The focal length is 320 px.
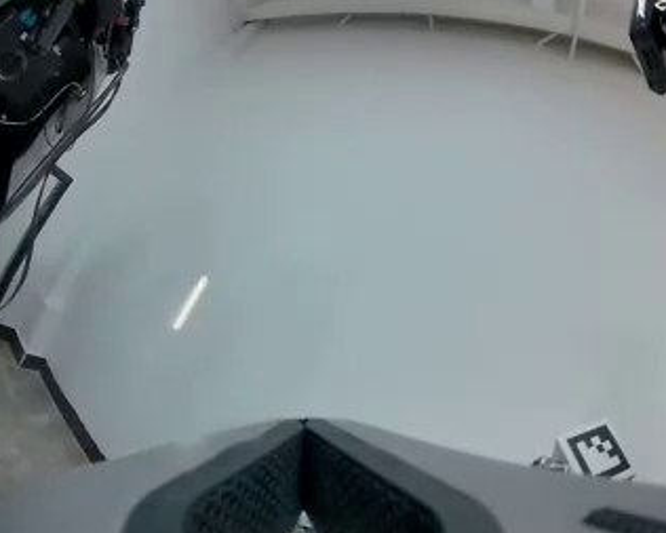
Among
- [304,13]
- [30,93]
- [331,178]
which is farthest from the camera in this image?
[304,13]

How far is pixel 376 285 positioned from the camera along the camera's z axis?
1036 mm

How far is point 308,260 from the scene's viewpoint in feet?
3.720

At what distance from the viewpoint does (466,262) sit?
3.255ft

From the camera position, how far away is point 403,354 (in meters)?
0.927

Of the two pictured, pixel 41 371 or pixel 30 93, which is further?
pixel 41 371

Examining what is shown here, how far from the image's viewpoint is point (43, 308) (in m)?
1.340

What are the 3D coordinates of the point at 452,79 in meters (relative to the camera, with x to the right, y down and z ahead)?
(0.564, -0.865, 1.325)

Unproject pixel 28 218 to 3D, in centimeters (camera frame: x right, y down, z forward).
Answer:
(-128.9, -21.2, 100.5)

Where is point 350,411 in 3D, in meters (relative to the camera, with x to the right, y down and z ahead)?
(0.057, 0.429, 0.893)

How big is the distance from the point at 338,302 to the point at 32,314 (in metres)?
1.688

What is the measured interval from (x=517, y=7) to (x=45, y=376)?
2994mm

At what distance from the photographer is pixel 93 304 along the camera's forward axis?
134.4 cm

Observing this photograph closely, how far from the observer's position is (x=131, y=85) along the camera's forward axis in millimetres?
1495

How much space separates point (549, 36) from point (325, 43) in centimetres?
122.3

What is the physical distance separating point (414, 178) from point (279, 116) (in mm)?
792

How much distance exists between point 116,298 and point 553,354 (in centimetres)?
173.9

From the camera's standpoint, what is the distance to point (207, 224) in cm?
133.5

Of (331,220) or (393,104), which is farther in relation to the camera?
(393,104)

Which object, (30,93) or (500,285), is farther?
(500,285)

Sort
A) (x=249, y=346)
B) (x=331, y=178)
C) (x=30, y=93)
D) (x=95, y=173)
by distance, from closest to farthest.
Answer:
(x=30, y=93) < (x=249, y=346) < (x=331, y=178) < (x=95, y=173)

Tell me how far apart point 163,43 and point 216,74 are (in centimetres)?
41.3

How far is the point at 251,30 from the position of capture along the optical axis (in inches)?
78.40
